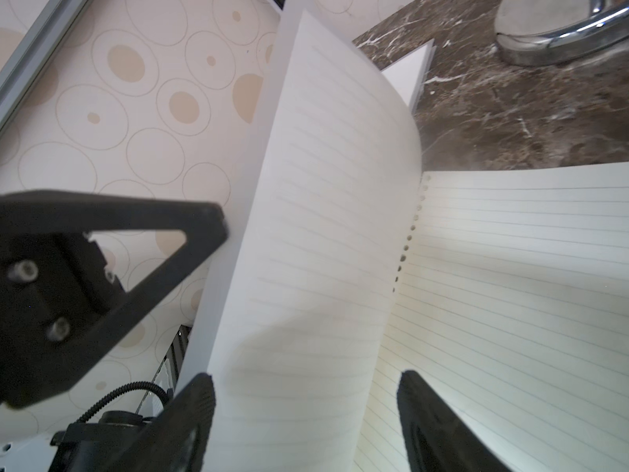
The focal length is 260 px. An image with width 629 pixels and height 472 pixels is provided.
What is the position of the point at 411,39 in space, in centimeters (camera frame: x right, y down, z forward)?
(14.9, -28.3, 41.2)

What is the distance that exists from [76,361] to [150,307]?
2.7 cm

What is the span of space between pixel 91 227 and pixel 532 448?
227mm

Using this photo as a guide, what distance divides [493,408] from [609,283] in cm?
9.1

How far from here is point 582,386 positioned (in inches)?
5.58

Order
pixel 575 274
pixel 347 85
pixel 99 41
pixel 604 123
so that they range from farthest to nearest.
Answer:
pixel 99 41 > pixel 604 123 > pixel 575 274 > pixel 347 85

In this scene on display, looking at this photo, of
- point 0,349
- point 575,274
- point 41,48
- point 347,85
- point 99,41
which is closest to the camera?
point 0,349

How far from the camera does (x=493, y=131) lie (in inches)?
9.55

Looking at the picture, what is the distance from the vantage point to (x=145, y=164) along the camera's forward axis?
0.516 m

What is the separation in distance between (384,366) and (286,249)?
160 millimetres

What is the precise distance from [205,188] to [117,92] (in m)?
0.223

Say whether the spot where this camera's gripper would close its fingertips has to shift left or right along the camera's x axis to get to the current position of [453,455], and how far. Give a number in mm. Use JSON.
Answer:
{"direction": "right", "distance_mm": 36}

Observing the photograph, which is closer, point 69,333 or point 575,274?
point 69,333

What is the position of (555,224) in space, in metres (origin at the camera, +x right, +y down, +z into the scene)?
(0.158, -0.007, 0.179)

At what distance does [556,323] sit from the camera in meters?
0.159

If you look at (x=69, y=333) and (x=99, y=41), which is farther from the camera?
(x=99, y=41)

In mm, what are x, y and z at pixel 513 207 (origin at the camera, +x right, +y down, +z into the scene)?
(148, -20, 202)

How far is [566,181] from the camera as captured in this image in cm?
18.5

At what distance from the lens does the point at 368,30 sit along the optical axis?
0.550 metres

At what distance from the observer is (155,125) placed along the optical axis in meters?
0.516

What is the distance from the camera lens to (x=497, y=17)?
0.267 m

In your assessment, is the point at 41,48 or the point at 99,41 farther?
the point at 99,41

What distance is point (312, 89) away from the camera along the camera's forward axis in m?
0.114

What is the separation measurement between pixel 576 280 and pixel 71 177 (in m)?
0.673

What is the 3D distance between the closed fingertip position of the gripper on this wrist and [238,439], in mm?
44

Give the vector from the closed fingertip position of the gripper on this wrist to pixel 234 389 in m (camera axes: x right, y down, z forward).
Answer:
(-0.030, 0.008, 0.011)

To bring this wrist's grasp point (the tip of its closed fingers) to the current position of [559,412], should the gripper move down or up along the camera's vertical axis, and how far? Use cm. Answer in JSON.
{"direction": "down", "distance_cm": 3.6}
